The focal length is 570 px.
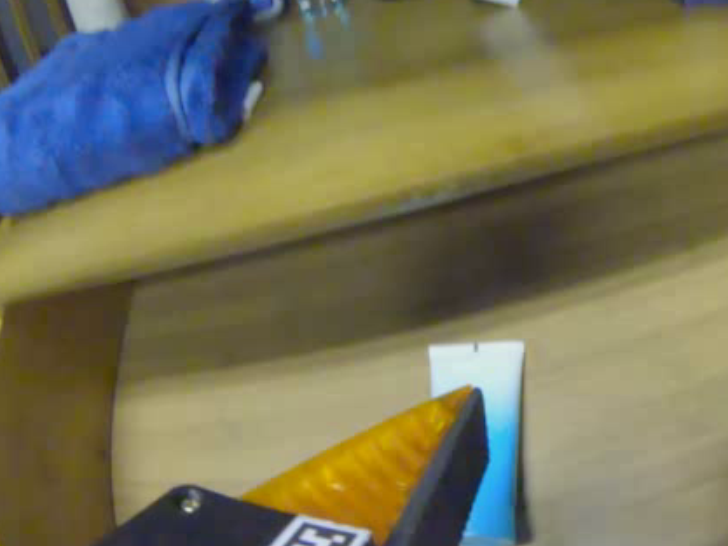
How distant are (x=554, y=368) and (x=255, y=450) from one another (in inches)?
6.65

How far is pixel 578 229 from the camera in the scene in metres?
0.322

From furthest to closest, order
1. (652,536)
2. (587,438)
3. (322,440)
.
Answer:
1. (322,440)
2. (587,438)
3. (652,536)

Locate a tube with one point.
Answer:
[500,456]

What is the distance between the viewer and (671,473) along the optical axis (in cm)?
21.2

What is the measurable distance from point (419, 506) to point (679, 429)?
17.6 centimetres

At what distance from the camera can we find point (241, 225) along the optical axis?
0.239 metres

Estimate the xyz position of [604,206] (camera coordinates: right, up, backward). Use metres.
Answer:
(0.147, 0.046, -0.326)

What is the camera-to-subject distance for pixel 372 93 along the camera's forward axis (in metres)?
0.286

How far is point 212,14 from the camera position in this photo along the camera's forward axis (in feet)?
0.993

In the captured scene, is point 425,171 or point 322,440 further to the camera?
point 322,440

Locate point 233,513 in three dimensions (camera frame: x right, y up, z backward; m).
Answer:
(-0.029, -0.049, -0.095)

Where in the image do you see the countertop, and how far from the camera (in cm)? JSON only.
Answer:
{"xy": [536, 122], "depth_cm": 22.7}

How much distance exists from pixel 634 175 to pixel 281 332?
253 mm

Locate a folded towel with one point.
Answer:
(100, 107)

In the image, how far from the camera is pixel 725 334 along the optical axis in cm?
24.1

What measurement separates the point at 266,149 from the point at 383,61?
0.316 feet

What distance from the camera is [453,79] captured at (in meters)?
0.273

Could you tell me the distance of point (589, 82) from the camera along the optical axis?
0.237 metres

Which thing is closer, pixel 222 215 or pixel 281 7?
pixel 222 215
